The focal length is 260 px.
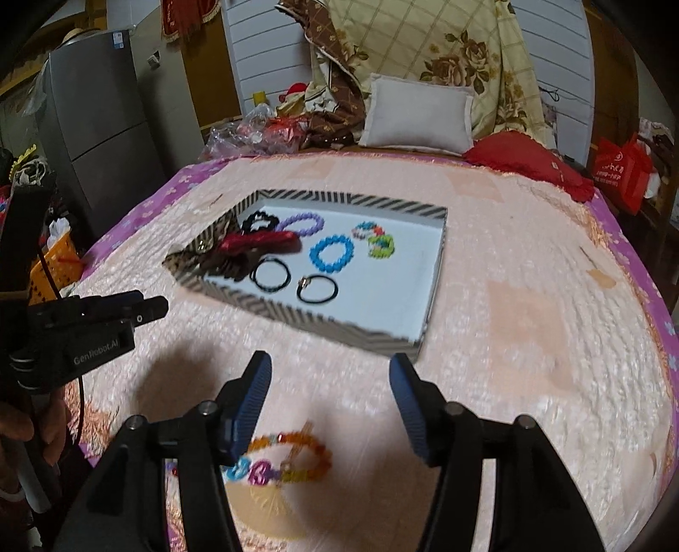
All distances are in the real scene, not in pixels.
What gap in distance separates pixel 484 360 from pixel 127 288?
520mm

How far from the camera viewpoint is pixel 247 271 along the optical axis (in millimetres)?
320

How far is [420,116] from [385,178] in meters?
0.488

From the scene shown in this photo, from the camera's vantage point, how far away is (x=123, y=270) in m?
0.398

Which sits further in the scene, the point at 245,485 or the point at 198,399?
the point at 198,399

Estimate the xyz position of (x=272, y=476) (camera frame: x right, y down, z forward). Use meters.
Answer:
(-0.041, 0.138, 0.154)

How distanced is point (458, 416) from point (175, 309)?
13.17 inches

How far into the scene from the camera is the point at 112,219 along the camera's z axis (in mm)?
995

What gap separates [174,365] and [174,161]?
181.1 cm

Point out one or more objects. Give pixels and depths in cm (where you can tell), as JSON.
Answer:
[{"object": "blue bead bracelet", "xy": [332, 254]}, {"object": "red bow", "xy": [259, 243], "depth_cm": 32.9}, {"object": "purple bracelet", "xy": [303, 222]}, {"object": "multicoloured bead bracelets", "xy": [283, 460]}, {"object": "pink bedspread", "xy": [530, 340], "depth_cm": 20.0}, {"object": "striped tray", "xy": [339, 329], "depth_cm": 21.5}]

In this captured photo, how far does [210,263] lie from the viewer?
0.311 metres

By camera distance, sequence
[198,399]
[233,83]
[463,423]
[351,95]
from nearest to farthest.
1. [463,423]
2. [198,399]
3. [351,95]
4. [233,83]

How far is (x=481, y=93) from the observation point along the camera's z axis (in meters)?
0.649

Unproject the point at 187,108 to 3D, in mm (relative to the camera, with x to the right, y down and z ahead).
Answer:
(-860, -1114, 1131)

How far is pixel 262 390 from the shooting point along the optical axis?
0.103 meters

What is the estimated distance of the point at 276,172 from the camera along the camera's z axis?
24.10 inches

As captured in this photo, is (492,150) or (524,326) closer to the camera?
(524,326)

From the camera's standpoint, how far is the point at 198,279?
0.900 ft
